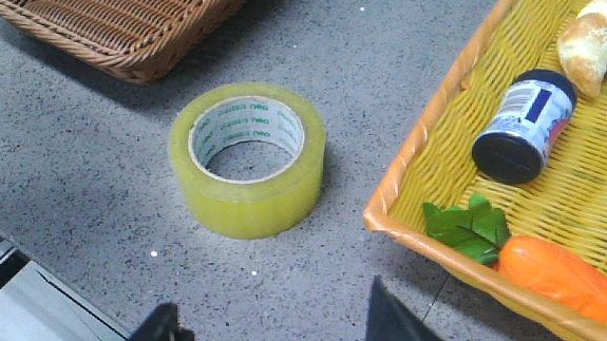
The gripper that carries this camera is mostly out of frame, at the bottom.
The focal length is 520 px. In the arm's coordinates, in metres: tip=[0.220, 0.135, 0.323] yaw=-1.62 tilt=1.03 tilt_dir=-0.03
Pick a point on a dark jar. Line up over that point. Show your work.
Dark jar: at (523, 129)
Going straight down, the gripper lands: below the image
Gap right in the image ≈ 0.159 m
Gap up in the image ≈ 0.199 m
Image right, in the arm's axes = (cos(yaw), sin(yaw)) = (cos(-1.62), sin(-1.62)) = (-0.049, -0.999)
Image up, in the arm's axes = (-sin(yaw), cos(yaw)) = (0.999, -0.049)
Move = gap right · image right + gap up · image up = 0.159 · (-0.049, -0.999) + 0.199 · (0.999, -0.049) = (0.191, -0.169) m
Target = tip + move = (0.220, 0.135) + (0.191, -0.169) = (0.411, -0.034) m
Distance to move = √(0.191² + (-0.169)²) = 0.255 m
Lined up before the move (within 0.02 m)? 0.255 ≥ 0.02, so no
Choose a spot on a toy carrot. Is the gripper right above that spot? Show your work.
Toy carrot: at (554, 270)
Going straight down, the gripper lands: below the image
Gap right in the image ≈ 0.151 m
Gap up in the image ≈ 0.102 m
Image right, in the arm's axes = (cos(yaw), sin(yaw)) = (cos(-1.62), sin(-1.62)) = (-0.049, -0.999)
Image up, in the arm's axes = (-sin(yaw), cos(yaw)) = (0.999, -0.049)
Move = gap right · image right + gap up · image up = 0.151 · (-0.049, -0.999) + 0.102 · (0.999, -0.049) = (0.094, -0.156) m
Target = tip + move = (0.220, 0.135) + (0.094, -0.156) = (0.314, -0.021) m
Distance to move = √(0.094² + (-0.156)²) = 0.182 m
Lined up (within 0.02 m)? 0.182 ≥ 0.02, so no
